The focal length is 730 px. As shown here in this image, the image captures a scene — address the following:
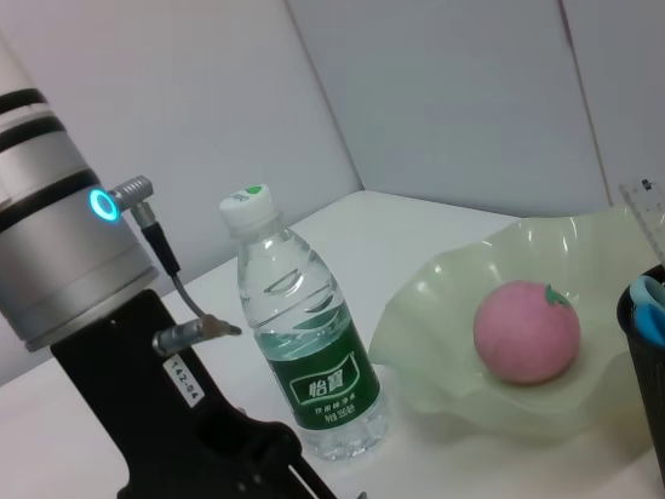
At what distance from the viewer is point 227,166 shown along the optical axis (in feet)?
2.858

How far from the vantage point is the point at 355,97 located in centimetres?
83.9

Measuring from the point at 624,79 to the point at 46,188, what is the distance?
0.406 meters

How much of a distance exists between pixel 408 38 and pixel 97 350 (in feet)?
1.646

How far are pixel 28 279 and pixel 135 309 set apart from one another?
1.60 inches

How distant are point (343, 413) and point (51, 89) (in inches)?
20.62

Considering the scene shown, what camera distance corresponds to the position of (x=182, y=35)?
82.3 centimetres

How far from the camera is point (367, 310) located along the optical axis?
2.068ft

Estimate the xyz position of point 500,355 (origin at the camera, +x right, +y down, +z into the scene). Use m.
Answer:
(0.101, 0.063, 0.436)

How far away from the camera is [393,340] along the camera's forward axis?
18.38 inches

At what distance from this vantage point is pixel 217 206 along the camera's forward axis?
877 millimetres

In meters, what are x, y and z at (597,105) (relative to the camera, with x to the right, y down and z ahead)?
(0.200, -0.108, 0.552)

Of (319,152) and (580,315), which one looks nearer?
(580,315)

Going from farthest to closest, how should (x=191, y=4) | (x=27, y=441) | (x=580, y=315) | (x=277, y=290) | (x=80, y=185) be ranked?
(x=191, y=4), (x=27, y=441), (x=580, y=315), (x=277, y=290), (x=80, y=185)

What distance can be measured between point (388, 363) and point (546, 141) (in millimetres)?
276

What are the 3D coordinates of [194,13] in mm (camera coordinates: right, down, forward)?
(-152, -260, 824)

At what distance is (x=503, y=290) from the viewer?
1.487 feet

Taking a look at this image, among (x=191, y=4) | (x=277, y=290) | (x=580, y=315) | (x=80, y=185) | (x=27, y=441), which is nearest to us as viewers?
(x=80, y=185)

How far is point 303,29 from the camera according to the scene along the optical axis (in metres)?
0.861

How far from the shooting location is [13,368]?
0.812 metres

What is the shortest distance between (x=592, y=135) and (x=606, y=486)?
30.1cm

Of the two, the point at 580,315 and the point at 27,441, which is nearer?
the point at 580,315

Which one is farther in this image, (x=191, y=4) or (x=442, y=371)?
(x=191, y=4)
